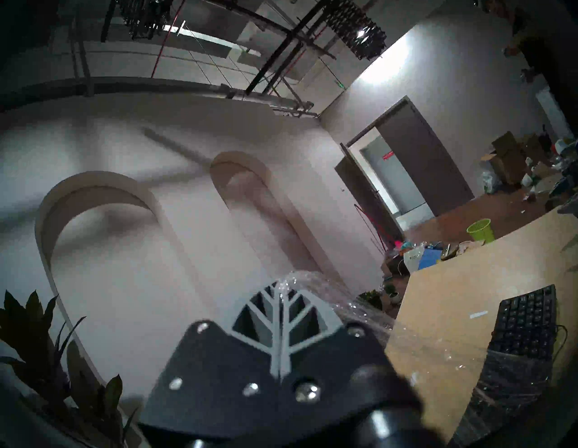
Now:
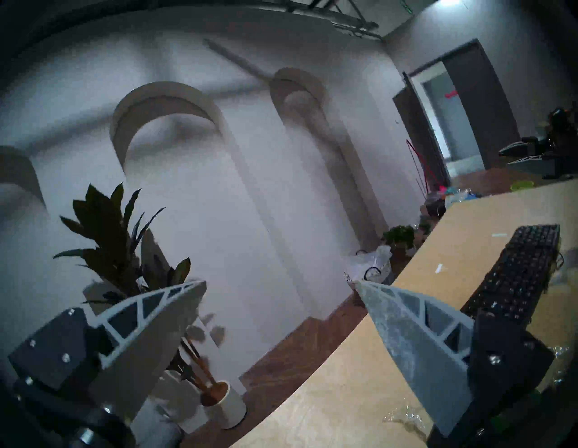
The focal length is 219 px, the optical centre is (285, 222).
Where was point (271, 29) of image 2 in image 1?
[210, 115]
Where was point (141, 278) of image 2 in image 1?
[69, 398]
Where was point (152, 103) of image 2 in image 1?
[83, 194]
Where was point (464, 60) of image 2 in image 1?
[396, 120]
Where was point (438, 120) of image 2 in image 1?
[380, 180]
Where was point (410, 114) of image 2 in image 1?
[353, 180]
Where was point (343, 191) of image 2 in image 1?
[300, 264]
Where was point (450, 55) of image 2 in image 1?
[382, 119]
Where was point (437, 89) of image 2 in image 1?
[374, 153]
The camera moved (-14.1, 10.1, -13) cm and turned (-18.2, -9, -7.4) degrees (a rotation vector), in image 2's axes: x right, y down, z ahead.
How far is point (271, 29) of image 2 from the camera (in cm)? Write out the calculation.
Same point in image 1: (210, 115)
Lens distortion: too large to triangulate
Depth ≈ 203.9 cm
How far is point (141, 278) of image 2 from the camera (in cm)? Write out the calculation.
Same point in image 1: (69, 398)
Lens distortion: too large to triangulate
Depth ≈ 111.5 cm
